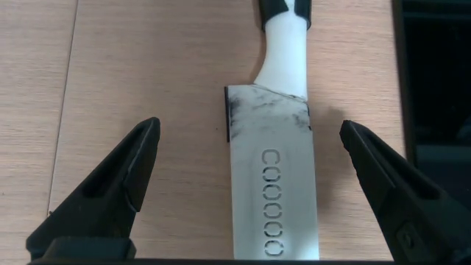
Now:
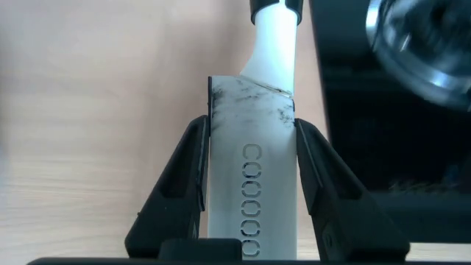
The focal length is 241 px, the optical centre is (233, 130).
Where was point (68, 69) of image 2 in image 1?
out of view
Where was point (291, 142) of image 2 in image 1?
moved
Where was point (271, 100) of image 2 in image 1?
moved
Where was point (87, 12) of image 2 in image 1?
out of view
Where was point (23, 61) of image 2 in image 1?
out of view
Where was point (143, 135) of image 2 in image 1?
[64, 53]
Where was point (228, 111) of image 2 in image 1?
moved
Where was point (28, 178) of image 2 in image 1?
out of view
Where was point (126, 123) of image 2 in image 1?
[33, 33]
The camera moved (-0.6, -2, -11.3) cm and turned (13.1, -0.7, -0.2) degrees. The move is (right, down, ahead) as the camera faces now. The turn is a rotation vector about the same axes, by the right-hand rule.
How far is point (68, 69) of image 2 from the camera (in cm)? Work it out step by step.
Match in image 1: out of view, so can't triangulate
Depth ≈ 32.5 cm
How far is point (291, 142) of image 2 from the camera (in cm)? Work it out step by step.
Match in image 1: it moved, so can't triangulate
Depth ≈ 12.8 cm
